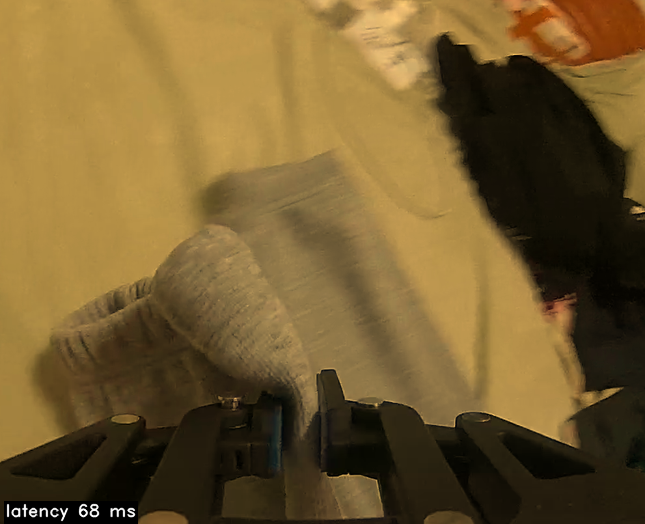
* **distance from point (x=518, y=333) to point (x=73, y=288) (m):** 0.513
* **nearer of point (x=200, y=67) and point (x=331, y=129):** point (x=200, y=67)
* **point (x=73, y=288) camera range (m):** 0.253
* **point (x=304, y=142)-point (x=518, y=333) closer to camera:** point (x=304, y=142)
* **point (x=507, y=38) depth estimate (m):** 1.096
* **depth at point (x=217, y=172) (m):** 0.355
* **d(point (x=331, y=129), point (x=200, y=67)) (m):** 0.143
